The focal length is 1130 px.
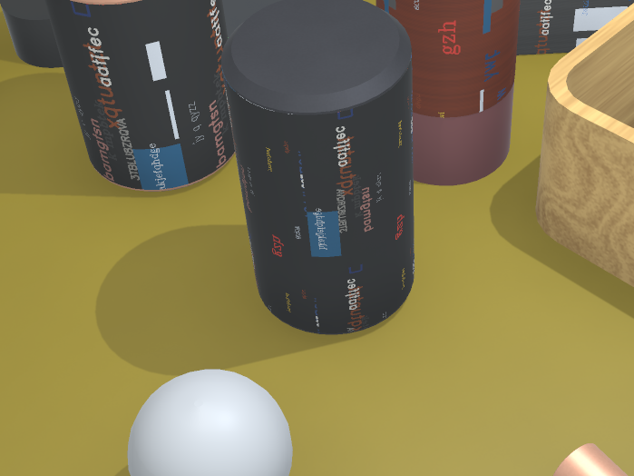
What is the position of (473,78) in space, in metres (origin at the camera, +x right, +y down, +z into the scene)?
(0.065, -0.066, 0.469)

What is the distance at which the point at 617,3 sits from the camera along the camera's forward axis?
550 mm

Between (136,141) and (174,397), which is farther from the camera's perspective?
(136,141)

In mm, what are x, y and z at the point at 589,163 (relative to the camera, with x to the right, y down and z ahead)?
(106, -29, 440)

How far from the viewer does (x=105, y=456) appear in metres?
0.422

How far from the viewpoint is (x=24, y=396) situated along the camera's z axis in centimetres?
44.5

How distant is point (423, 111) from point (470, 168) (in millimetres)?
39

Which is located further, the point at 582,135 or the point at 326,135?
the point at 582,135

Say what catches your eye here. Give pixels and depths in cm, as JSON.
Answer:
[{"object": "can", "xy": [325, 158], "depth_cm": 38.3}, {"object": "ball", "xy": [209, 444], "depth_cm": 36.0}]

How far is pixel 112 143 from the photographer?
50.0 cm

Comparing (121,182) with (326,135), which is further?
(121,182)

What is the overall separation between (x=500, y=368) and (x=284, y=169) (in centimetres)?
12.1

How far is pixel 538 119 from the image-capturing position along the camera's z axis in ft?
1.766

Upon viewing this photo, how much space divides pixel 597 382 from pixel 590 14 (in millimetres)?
208

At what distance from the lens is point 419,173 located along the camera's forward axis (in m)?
0.510

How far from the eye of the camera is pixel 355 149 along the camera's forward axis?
0.383 metres

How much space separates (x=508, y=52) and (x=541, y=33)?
99 millimetres

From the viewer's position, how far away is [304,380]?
44.1cm
